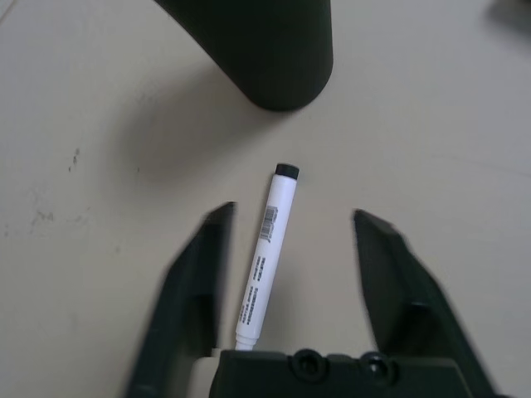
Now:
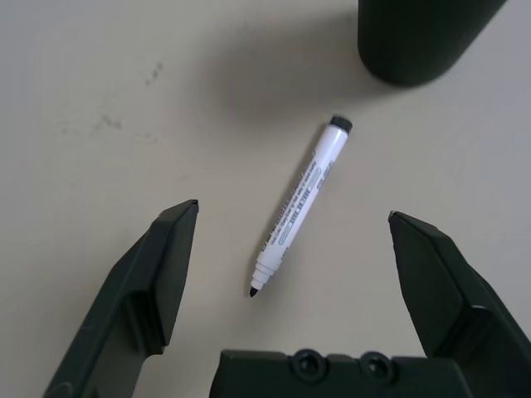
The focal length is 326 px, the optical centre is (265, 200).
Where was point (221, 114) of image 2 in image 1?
[137, 181]
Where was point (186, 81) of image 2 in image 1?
[102, 159]
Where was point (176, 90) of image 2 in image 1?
[95, 170]
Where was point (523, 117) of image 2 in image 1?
[411, 107]
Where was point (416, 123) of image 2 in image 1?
[315, 140]
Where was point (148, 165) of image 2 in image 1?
[83, 247]
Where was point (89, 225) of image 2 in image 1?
[40, 320]
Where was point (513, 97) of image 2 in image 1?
[397, 91]
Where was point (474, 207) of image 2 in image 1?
[390, 207]
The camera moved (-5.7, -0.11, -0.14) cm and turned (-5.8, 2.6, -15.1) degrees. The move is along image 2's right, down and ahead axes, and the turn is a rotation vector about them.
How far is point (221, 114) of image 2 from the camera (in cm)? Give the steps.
Same point in image 1: (137, 181)
Lens distortion: small
Without the rotation = (137, 181) rotated by (5.8, -2.6, 15.1) degrees = (132, 111)
Parallax in x = 132 - 221 = -89 px
Pixels from centre = 132 - 265 = -133 px
Depth = (focal length * move right - pixels from centre * move ahead) / parallax = (326 * (-5.7) - (-133) * (-0.14)) / (-89) = (-1858.2 - 18.62) / (-89) = -1876.82 / (-89) = 21.1 cm
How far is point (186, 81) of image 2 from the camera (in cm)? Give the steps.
Same point in image 1: (102, 159)
Lens distortion: small
Without the rotation = (102, 159) rotated by (5.8, -2.6, 15.1) degrees = (101, 78)
Parallax in x = 101 - 186 = -85 px
Pixels from centre = 101 - 265 = -164 px
Depth = (focal length * move right - pixels from centre * move ahead) / parallax = (326 * (-5.7) - (-164) * (-0.14)) / (-85) = (-1858.2 - 22.96) / (-85) = -1881.16 / (-85) = 22.1 cm
